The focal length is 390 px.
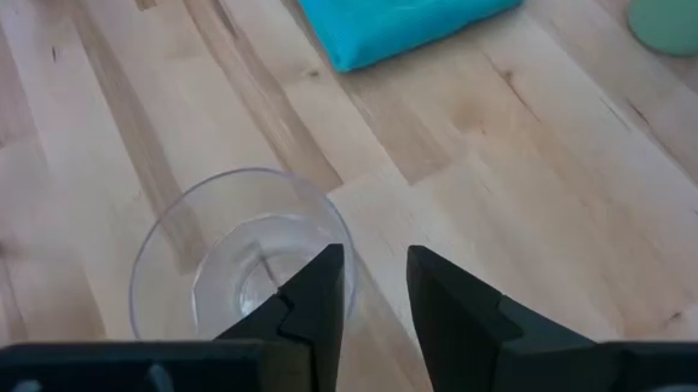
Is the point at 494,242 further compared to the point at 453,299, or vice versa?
the point at 494,242

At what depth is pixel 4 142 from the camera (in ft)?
0.781

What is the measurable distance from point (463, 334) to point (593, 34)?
271 mm

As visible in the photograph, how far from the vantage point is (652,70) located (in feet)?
0.816

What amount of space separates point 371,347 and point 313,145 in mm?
118

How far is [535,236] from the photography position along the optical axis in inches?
8.51

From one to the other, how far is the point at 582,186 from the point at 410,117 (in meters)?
0.106

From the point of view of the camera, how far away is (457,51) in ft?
0.845

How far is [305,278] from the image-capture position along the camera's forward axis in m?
0.081

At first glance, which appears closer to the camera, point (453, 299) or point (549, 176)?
point (453, 299)

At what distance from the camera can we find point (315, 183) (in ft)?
0.746

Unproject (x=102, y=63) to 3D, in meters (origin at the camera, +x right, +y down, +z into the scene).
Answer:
(-0.167, -0.090, 0.258)

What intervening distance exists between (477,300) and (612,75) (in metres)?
0.247

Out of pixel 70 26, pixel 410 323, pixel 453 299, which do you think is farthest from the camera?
pixel 70 26

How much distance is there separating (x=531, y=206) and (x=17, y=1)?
38.1cm

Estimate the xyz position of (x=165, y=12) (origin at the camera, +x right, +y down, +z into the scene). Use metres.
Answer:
(-0.131, -0.131, 0.273)

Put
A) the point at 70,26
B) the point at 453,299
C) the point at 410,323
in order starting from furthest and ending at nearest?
1. the point at 70,26
2. the point at 410,323
3. the point at 453,299

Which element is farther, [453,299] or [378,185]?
[378,185]

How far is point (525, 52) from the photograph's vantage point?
256 millimetres

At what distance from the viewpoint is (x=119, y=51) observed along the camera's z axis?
0.262 metres

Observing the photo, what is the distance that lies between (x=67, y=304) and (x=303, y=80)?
185mm

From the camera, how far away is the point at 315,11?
0.821 ft

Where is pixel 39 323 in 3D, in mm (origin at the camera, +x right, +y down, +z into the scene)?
(-164, 67, 202)
